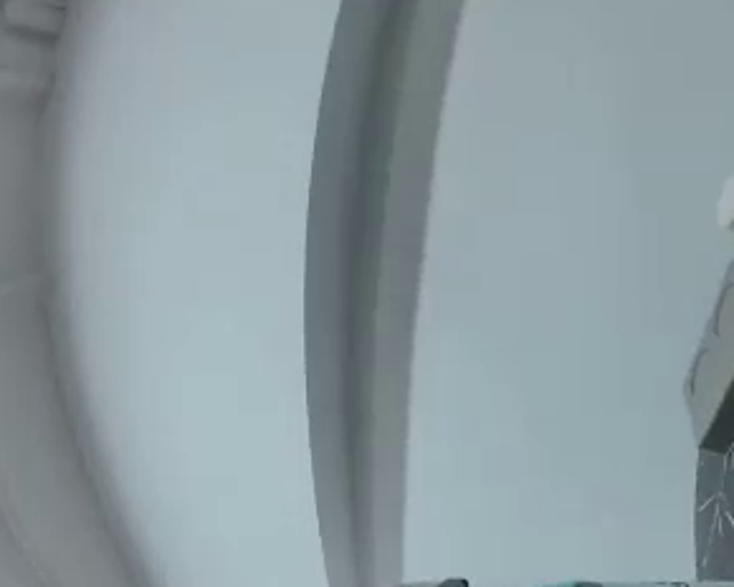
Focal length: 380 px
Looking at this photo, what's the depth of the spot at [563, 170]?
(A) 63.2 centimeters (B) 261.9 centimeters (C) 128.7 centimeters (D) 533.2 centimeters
(A)
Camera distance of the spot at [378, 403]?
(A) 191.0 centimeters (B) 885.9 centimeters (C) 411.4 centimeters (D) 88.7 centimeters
(D)
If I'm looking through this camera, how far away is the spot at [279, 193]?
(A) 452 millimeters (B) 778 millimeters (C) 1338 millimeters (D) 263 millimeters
(B)
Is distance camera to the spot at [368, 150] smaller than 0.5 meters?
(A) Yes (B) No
(B)
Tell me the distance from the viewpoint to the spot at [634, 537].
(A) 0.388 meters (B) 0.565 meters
(B)
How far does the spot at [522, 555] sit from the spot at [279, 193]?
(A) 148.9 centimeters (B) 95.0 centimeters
(B)
